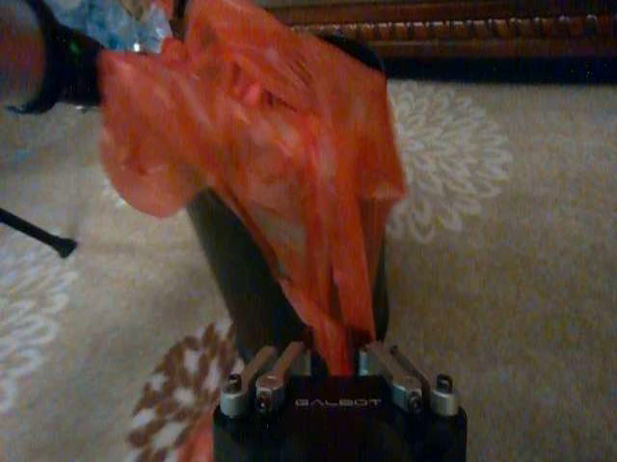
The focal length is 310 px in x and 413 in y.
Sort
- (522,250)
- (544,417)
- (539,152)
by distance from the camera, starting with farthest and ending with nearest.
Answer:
(539,152) → (522,250) → (544,417)

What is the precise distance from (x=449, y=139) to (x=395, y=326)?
14.72 inches

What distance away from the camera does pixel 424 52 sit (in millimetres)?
700

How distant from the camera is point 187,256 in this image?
0.553 meters

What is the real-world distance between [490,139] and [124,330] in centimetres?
72.0

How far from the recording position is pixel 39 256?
0.603 metres

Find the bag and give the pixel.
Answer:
(271, 135)

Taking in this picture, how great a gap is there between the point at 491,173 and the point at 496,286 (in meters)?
0.205

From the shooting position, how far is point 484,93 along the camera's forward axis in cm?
73.1

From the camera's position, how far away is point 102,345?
46.6cm

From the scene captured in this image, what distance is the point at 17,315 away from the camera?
52.2cm

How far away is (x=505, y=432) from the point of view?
13.62 inches

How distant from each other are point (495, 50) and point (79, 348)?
859mm

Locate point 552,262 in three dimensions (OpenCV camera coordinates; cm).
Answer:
(35.5, 2.8, 45.7)

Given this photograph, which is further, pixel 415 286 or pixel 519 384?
pixel 415 286

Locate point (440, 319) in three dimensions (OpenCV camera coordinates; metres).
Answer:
(0.179, 0.086, 0.435)

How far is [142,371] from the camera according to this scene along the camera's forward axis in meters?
0.432

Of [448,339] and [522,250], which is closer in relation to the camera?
[448,339]
